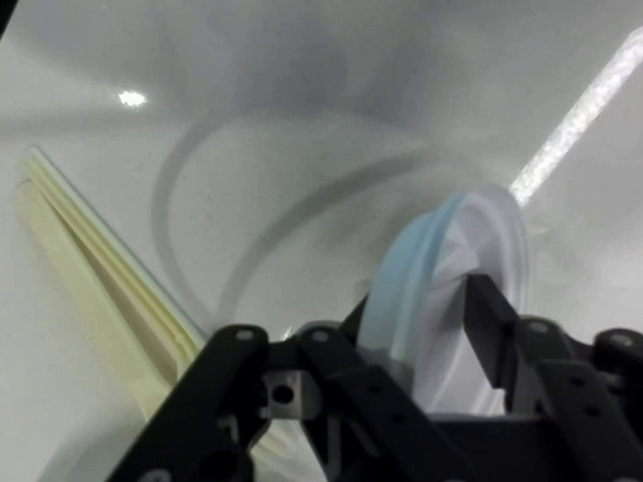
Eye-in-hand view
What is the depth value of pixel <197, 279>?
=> 0.190 m.
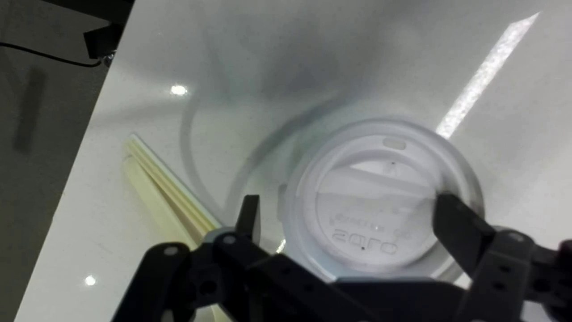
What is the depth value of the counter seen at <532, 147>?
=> 0.154 m.
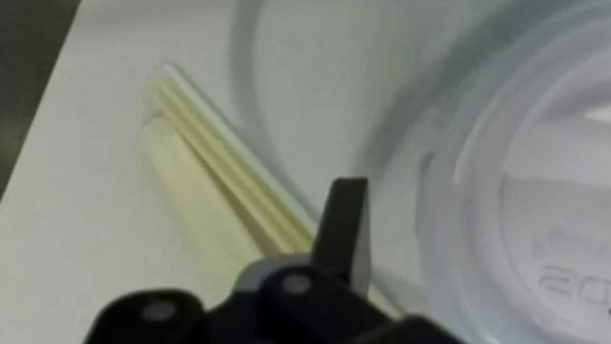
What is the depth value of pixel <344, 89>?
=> 0.179 m.
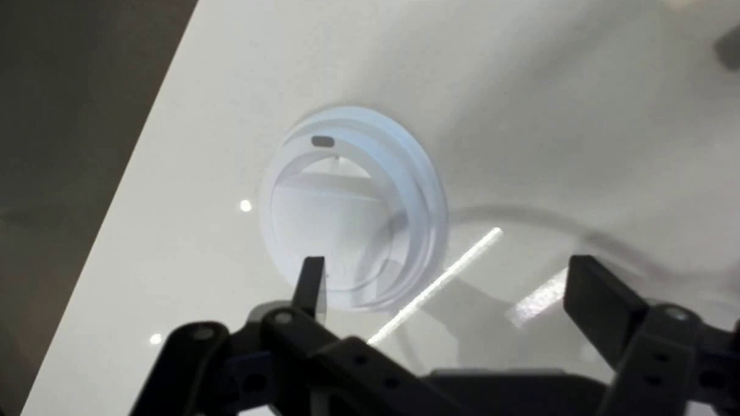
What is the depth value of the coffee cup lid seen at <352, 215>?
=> 0.195 m.
